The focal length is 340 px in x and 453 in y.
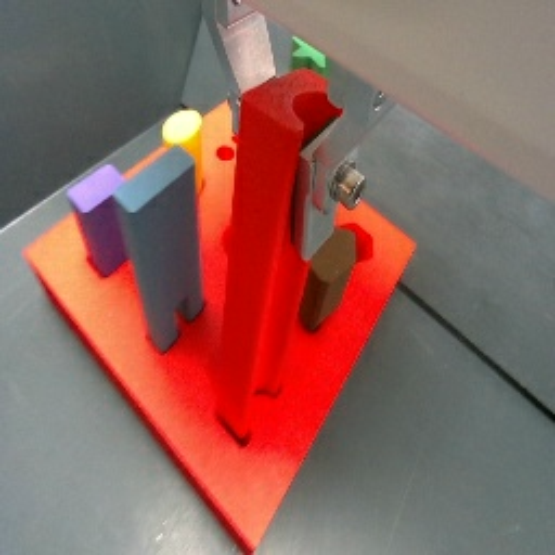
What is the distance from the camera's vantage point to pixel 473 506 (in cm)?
25.5

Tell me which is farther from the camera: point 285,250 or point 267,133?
point 285,250

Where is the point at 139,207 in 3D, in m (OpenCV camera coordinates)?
(-0.059, -0.024, 0.151)

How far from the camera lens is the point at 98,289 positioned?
24.4cm

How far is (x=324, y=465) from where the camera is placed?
0.256m

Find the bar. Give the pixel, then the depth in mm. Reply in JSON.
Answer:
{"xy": [261, 263], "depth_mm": 138}

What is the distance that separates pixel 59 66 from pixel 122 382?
9.71 inches

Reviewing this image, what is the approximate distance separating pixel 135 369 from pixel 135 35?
28.7 centimetres

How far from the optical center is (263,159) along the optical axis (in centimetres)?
11.5

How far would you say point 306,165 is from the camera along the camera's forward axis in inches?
4.43

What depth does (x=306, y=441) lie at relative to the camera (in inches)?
8.37

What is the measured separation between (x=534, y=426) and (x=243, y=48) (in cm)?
33.3

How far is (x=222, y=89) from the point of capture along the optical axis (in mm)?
409

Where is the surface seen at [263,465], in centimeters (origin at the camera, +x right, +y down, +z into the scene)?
(-0.5, 8.5, 20.3)

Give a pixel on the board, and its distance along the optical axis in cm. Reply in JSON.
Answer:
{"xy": [155, 371], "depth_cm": 22.2}

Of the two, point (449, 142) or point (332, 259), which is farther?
point (449, 142)

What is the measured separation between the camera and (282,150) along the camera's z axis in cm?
10.9

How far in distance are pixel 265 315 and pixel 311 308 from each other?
0.269 feet

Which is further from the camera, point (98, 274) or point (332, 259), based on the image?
point (98, 274)
